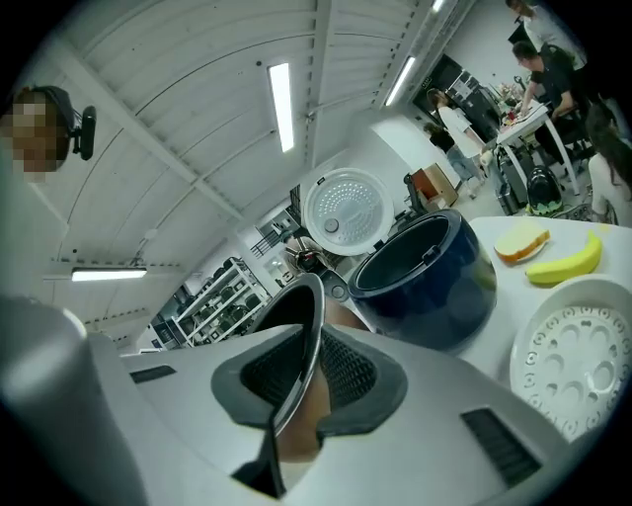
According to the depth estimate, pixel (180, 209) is 1.79 meters from the camera.
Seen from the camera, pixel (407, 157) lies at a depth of 2.50 meters.
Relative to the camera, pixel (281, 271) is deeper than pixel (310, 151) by 4.04 meters.
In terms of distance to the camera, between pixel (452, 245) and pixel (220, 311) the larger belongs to pixel (220, 311).
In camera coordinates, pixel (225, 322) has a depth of 2.56 meters.
